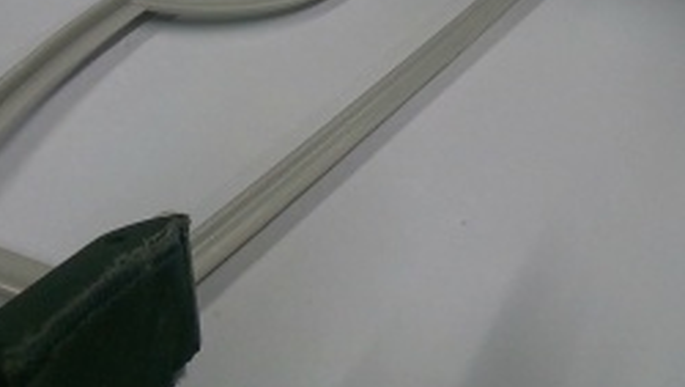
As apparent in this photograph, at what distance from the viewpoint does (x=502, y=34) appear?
0.237 m

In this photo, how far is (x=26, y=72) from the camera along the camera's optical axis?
0.665 feet

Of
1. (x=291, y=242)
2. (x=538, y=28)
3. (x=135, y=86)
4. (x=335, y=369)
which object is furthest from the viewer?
(x=538, y=28)

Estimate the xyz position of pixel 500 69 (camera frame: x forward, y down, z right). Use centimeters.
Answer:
(22.4, -4.8, 6.1)

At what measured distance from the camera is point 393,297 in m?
0.163

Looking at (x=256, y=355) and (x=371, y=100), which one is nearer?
(x=256, y=355)

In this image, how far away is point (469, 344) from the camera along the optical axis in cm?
15.5

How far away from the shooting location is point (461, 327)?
158 millimetres

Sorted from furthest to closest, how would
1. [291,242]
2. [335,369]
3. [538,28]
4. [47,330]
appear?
[538,28] > [291,242] > [335,369] > [47,330]

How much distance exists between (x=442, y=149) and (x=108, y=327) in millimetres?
142

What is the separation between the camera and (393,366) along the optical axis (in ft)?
0.495

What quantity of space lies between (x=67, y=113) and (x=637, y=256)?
0.593 feet

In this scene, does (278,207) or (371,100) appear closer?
(278,207)

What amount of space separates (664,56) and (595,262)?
119mm

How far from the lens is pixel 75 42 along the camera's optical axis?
0.700 feet

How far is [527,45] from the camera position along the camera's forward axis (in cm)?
23.5

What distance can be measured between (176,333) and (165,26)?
16.3 centimetres

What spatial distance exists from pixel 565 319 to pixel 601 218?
0.137 feet

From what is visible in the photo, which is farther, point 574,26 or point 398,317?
point 574,26

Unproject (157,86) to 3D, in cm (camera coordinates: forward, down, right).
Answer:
(20.4, -3.5, -5.9)

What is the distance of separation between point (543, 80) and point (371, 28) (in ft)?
0.229

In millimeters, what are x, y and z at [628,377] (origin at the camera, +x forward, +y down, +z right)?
(151, 50, 78)

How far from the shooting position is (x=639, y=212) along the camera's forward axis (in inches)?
7.32
